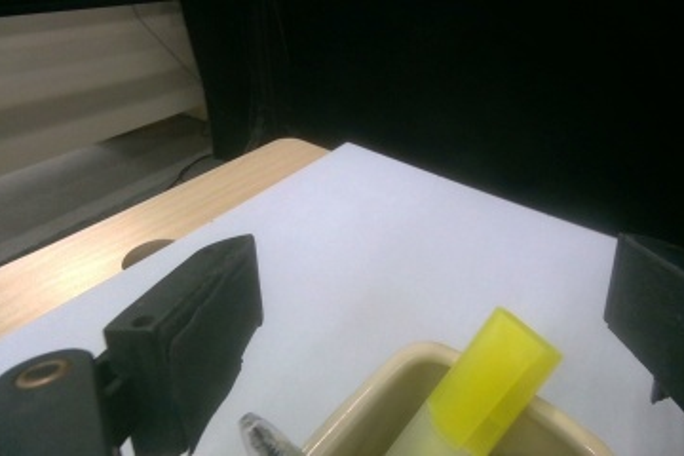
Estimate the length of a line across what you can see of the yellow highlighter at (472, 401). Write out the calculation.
True size ≈ 2.5 cm
Edge pixels: (441, 378), (507, 429)
Apparent size = sqrt((507 - 441)^2 + (429 - 378)^2) = 83 px
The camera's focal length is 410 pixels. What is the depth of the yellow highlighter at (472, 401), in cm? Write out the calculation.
Distance = focal length * true size / apparent size = 410 * 2.5 / 83 = 12.3 cm
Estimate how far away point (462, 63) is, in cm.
78.2
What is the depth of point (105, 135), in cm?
131.4
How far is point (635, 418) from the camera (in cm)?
24.6
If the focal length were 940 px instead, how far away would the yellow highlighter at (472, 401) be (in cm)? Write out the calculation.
Distance = focal length * true size / apparent size = 940 * 2.5 / 83 = 28.3 cm
